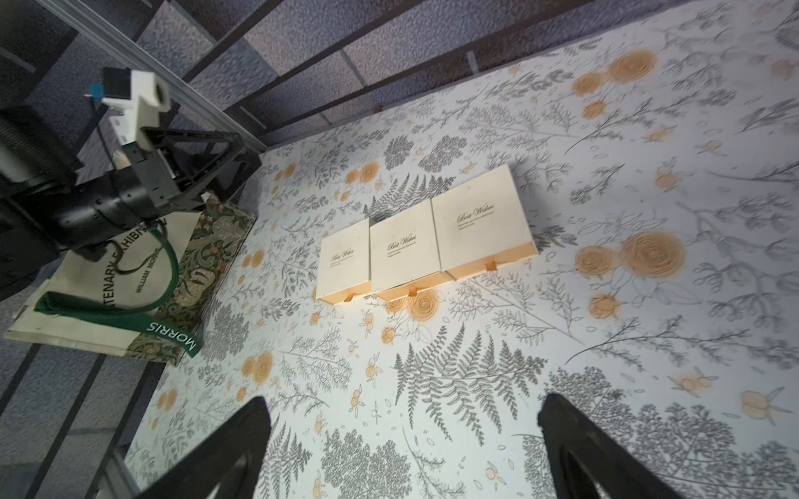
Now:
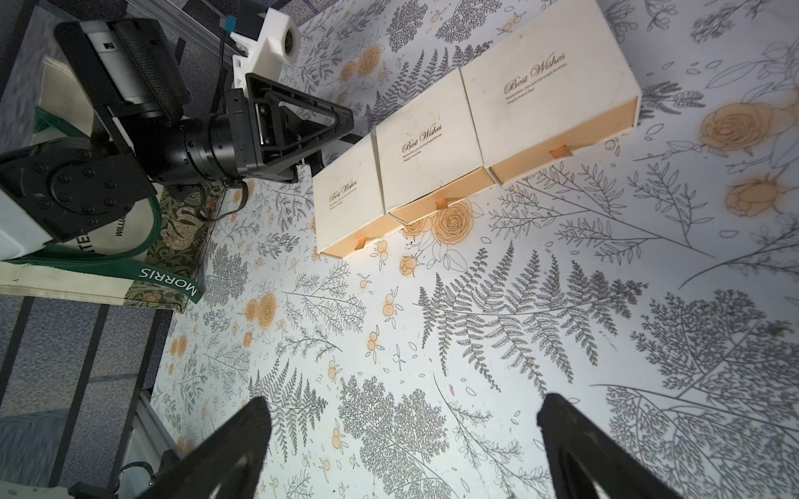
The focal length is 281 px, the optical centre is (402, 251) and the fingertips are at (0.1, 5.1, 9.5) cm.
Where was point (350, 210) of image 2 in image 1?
[346, 271]
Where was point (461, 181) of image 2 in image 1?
[426, 278]
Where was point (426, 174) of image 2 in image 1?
[402, 270]
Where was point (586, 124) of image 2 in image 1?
[504, 252]
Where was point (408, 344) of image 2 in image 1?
[385, 401]
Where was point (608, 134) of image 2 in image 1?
[522, 257]
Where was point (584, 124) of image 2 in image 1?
[503, 252]
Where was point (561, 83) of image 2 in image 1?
[490, 223]
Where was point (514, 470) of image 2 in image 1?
out of view
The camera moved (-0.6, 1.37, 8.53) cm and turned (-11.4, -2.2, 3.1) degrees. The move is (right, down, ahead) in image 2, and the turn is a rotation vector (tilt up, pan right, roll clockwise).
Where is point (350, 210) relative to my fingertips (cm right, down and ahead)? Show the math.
In image 1: (346, 271)
Lens distortion: small, but non-square pixels can throw off triangulation
Depth by eye ≈ 27.7 cm
Right of the camera ≈ -5.2 cm
Down from the camera ≈ -3.8 cm
From the fingertips = (right, down, depth) - fingertips = (-5.2, -3.8, 27.7) - (0.1, 5.1, 9.5) = (-5.3, -8.9, 18.2) cm
Would the fingertips close on that exact spot? no
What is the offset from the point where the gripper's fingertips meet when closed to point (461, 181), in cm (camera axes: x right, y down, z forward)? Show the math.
In image 1: (426, 278)
Lens distortion: small, but non-square pixels can throw off triangulation
Depth by eye ≈ 21.7 cm
Right of the camera ≈ 4.5 cm
Down from the camera ≈ -5.0 cm
From the fingertips = (right, down, depth) - fingertips = (4.5, -5.0, 21.7) - (0.1, 5.1, 9.5) = (4.4, -10.1, 12.2) cm
Would the fingertips close on that exact spot? no
